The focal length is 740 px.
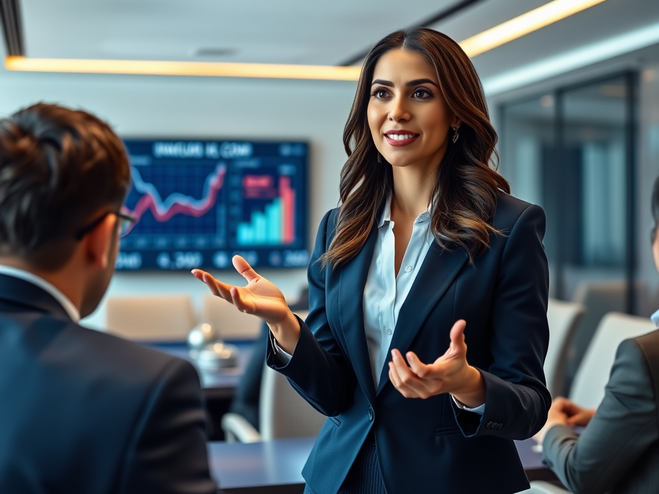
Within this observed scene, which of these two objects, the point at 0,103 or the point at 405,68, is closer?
the point at 405,68

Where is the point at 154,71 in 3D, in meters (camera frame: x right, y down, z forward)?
(-1.40, -1.41, 5.88)

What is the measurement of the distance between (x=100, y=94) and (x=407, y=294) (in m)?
5.32

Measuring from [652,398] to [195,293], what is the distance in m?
5.24

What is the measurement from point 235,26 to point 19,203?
3.91 meters

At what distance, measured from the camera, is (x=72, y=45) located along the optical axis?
5.11m

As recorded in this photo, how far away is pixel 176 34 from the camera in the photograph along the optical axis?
4.76 meters

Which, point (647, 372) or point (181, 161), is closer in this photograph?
point (647, 372)

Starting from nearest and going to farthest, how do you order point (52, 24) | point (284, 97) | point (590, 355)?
1. point (590, 355)
2. point (52, 24)
3. point (284, 97)

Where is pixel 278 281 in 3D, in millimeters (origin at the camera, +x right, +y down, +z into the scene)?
(-451, 304, 6488)

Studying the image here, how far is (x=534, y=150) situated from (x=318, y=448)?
16.8ft

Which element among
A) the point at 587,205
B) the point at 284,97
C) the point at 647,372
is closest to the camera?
the point at 647,372

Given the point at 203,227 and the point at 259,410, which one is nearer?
the point at 259,410

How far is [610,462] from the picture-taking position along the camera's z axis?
5.16 feet

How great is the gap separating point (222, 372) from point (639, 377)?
2.52 metres

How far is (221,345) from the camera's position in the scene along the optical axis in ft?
12.8

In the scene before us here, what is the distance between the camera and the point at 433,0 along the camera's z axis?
3906 millimetres

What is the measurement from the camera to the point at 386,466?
1388 mm

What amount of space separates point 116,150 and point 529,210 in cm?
80

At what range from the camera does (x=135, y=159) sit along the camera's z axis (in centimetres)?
617

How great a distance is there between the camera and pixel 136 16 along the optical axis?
4.32 m

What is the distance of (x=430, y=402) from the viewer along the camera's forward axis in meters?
1.39

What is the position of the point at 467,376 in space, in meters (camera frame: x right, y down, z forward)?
(0.23, 0.21, 1.21)
